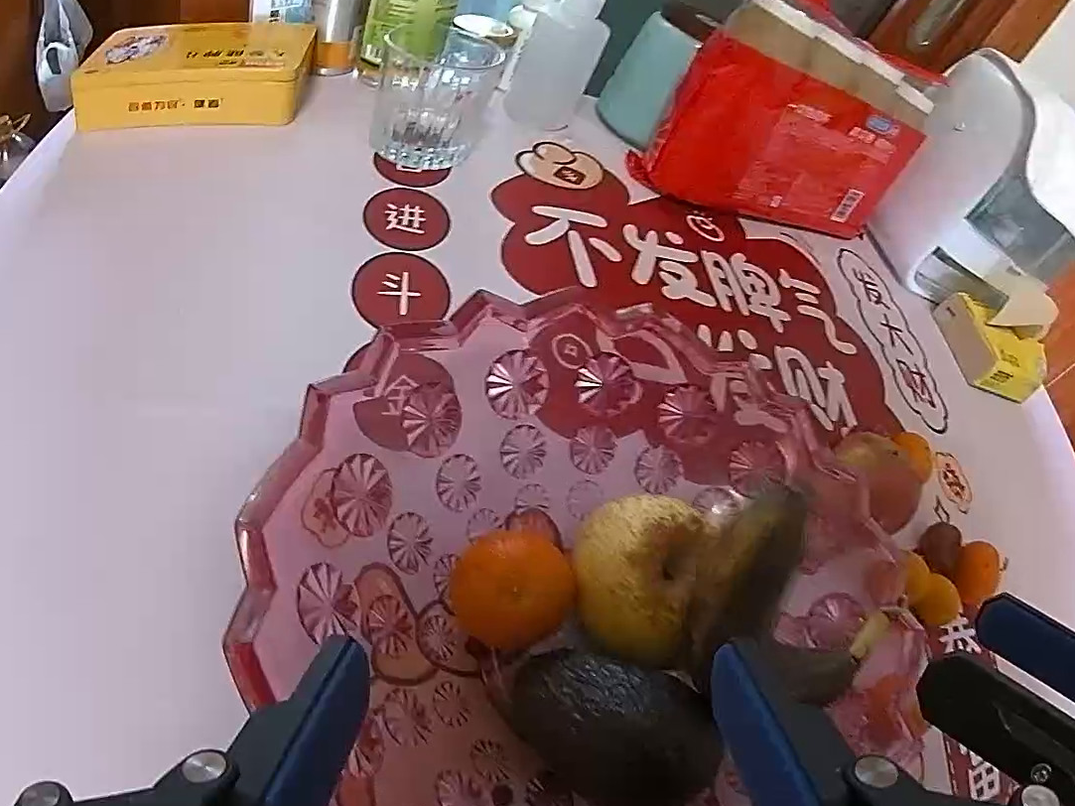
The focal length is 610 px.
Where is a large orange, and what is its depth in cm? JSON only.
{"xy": [512, 587], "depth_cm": 21.8}
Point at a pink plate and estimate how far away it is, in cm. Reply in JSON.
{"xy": [468, 425], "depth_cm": 24.8}
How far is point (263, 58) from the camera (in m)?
0.323
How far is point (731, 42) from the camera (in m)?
0.336
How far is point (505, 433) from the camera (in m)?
0.260
